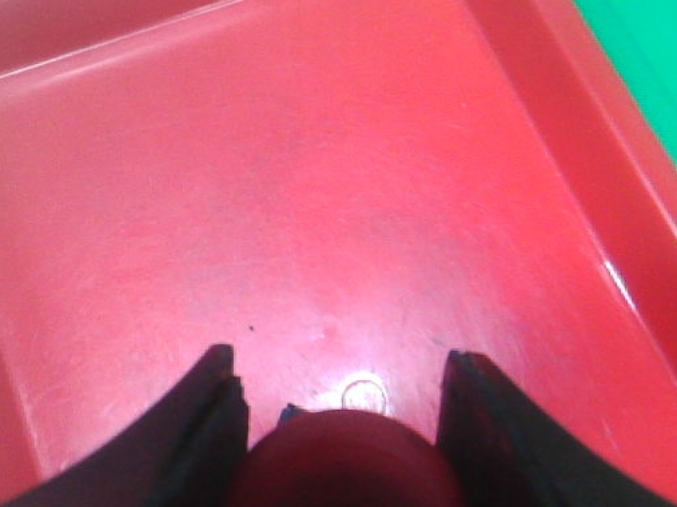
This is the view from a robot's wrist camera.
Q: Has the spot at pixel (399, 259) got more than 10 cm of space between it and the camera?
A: Yes.
